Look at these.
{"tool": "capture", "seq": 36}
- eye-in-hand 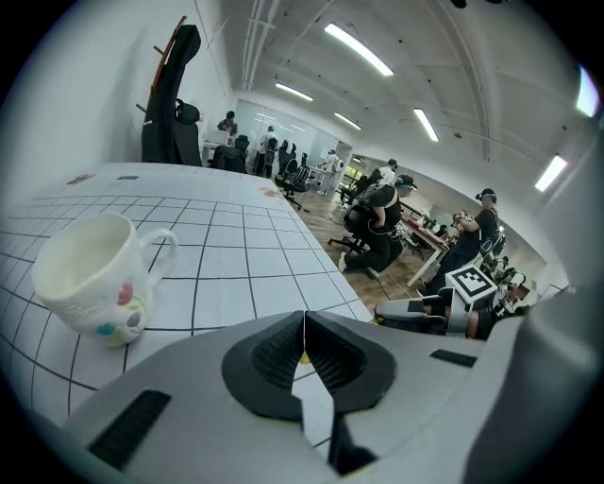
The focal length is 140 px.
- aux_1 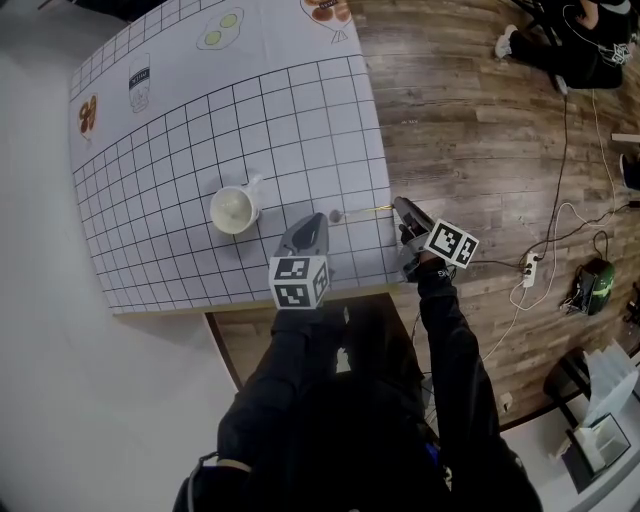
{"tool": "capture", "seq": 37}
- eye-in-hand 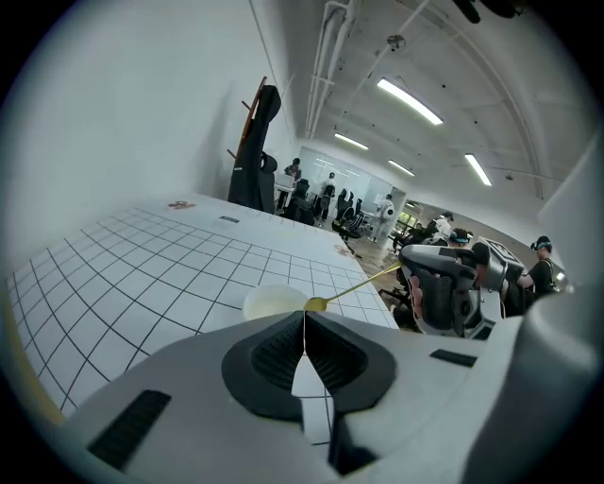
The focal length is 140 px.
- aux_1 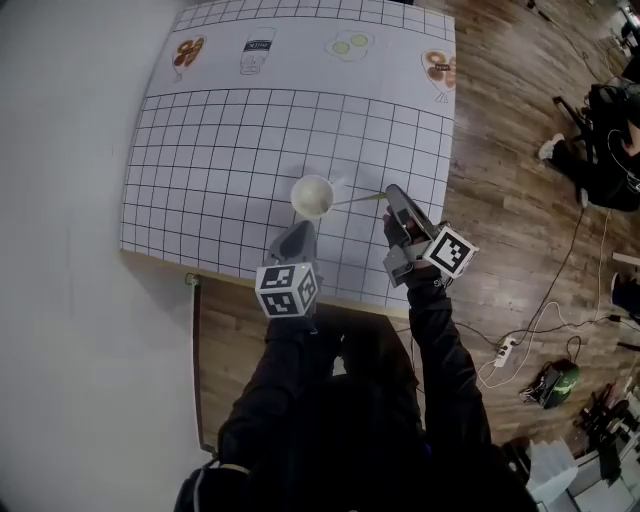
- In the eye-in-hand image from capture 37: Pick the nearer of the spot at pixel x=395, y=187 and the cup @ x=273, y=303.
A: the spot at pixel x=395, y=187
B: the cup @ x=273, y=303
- B
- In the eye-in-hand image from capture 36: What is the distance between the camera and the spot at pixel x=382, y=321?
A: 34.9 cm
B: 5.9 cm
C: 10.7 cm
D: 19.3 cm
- D
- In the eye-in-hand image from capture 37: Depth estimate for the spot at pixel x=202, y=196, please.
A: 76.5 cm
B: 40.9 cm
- A
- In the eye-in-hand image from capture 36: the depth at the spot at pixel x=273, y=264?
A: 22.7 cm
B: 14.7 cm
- A
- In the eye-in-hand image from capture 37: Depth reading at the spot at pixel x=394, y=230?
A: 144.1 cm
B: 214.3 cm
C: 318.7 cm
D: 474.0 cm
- D
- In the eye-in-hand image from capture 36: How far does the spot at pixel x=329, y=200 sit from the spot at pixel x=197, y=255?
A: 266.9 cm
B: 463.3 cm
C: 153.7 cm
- B
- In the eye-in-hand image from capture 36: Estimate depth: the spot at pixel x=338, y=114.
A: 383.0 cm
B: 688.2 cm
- A
